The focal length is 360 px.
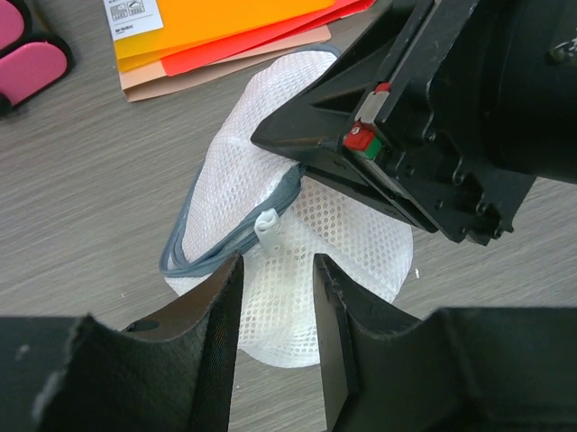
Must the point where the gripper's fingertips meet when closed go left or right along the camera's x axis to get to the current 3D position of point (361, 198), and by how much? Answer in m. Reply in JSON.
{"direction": "right", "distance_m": 0.032}

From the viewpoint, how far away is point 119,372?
0.040m

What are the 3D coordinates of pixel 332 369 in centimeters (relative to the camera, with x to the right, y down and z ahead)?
(1.1, 3.8, 8.9)

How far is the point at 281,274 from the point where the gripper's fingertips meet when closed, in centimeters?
3.1

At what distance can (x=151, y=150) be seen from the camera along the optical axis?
1.255 feet

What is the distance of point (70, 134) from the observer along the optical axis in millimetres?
397

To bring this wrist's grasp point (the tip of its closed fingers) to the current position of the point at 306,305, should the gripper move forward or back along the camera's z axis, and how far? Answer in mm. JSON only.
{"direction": "forward", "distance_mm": 35}

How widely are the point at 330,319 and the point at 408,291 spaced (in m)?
0.256

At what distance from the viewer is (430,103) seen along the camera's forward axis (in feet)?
0.263

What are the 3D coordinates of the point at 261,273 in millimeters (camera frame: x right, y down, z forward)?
(-14, 28, 177)

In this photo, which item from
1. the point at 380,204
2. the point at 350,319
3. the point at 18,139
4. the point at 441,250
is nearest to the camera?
the point at 350,319

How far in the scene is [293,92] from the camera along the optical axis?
0.182 metres

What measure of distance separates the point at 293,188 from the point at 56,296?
1.065 feet

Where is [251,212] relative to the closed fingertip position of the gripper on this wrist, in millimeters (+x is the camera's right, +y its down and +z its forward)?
(-14, -21, 11)

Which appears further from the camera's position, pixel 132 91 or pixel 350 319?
pixel 132 91

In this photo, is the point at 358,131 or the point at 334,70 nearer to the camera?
the point at 358,131

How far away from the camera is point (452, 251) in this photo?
1.072 feet

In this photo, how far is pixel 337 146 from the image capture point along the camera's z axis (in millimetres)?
100

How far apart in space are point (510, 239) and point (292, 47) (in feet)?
0.976

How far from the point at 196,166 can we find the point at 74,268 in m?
0.162

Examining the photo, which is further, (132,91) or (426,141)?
(132,91)

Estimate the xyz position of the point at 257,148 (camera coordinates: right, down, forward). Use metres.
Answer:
(-0.016, -0.034, 0.175)

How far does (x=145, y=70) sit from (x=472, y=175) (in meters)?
0.366

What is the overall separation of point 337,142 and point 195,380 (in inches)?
2.74

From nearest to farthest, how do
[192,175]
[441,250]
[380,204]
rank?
[380,204] < [441,250] < [192,175]

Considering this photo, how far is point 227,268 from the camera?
122 mm

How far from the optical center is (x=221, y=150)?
192 millimetres
